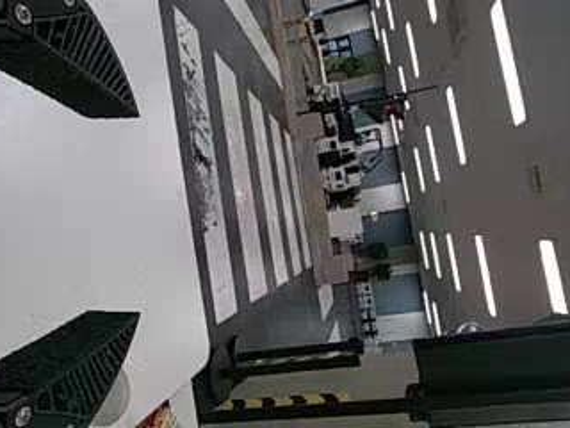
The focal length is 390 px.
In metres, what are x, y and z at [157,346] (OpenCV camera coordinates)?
(-0.192, 0.199, 0.575)

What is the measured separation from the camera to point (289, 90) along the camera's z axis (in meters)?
6.840

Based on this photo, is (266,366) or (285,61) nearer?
(266,366)

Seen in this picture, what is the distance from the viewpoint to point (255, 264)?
11.663ft

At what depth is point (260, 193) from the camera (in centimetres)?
415.4

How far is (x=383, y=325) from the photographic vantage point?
13912mm

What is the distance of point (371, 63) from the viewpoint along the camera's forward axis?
13250 mm

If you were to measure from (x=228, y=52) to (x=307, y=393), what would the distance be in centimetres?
321.0

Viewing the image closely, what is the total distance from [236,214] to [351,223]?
6.138 metres

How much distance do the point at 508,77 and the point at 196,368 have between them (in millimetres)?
4339

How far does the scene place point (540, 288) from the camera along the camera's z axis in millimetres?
4122

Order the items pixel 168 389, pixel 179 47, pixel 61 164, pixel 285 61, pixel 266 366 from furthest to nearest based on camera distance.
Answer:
pixel 285 61
pixel 179 47
pixel 266 366
pixel 168 389
pixel 61 164

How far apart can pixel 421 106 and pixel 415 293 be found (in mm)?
7256

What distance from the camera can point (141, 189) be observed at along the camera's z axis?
60.3cm

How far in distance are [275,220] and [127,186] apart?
4.044 metres

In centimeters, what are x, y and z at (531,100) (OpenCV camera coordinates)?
(226.4, -104.2, 358.4)

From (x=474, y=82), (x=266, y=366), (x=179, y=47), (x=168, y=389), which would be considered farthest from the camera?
(x=474, y=82)

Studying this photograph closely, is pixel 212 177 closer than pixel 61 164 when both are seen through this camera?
No

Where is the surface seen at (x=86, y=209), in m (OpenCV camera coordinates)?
(-0.251, -0.006, 0.479)

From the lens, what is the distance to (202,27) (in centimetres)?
322.8

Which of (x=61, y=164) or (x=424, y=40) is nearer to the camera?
(x=61, y=164)

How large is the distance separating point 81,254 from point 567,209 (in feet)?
12.660

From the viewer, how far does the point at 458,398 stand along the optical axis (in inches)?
54.36
